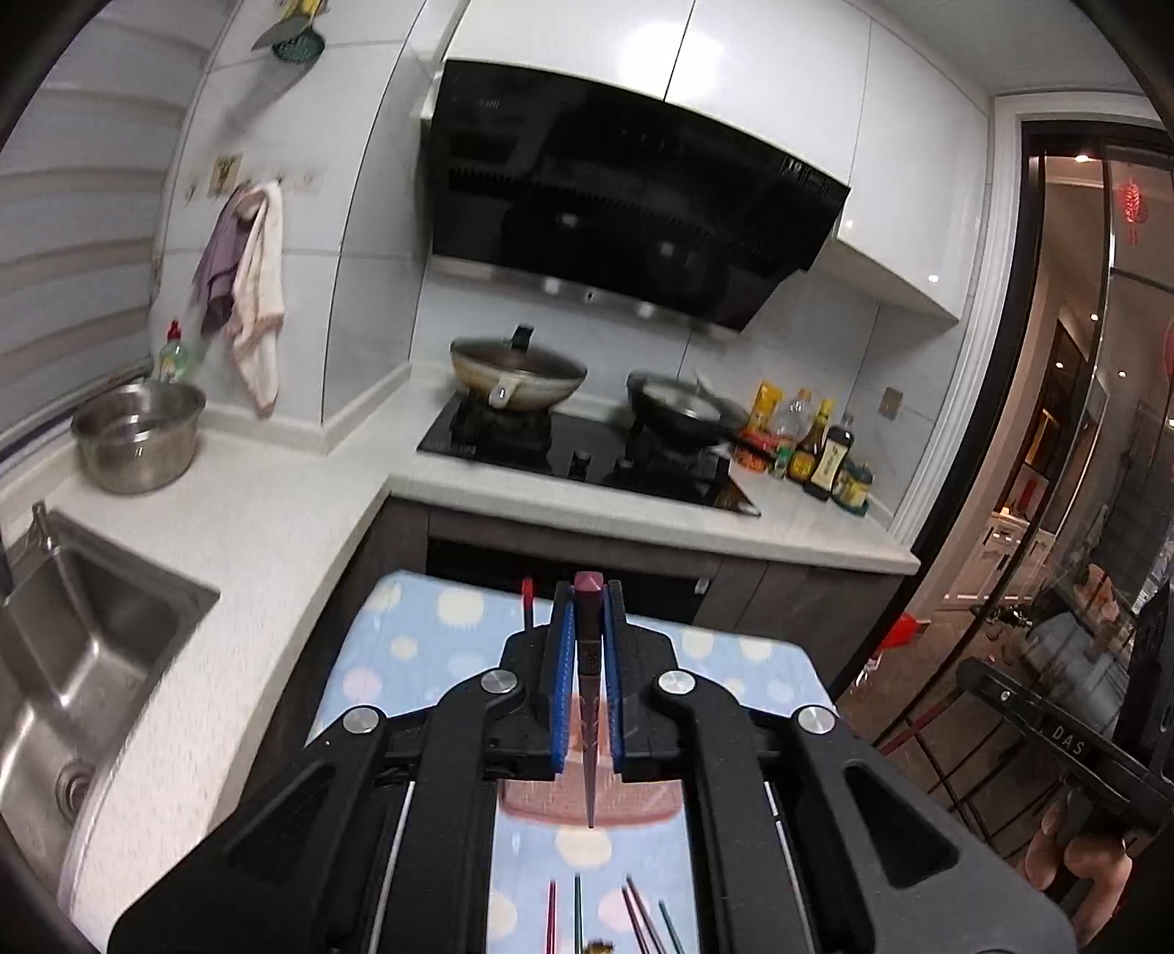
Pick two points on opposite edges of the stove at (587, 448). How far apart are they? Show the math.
Actual span: about 71.2 cm
Endpoints: (437, 419), (730, 476)
Span in pixels = sqrt((730 - 437)^2 + (476 - 419)^2) = 298 px
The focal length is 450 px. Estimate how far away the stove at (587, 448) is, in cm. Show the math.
Distance = focal length * actual span / span in pixels = 450 * 71.2 / 298 = 107.5 cm
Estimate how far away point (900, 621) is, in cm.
130.6
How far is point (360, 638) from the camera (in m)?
0.473
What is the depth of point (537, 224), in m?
0.974
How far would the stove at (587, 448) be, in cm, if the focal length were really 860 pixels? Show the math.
Distance = focal length * actual span / span in pixels = 860 * 71.2 / 298 = 205.5 cm
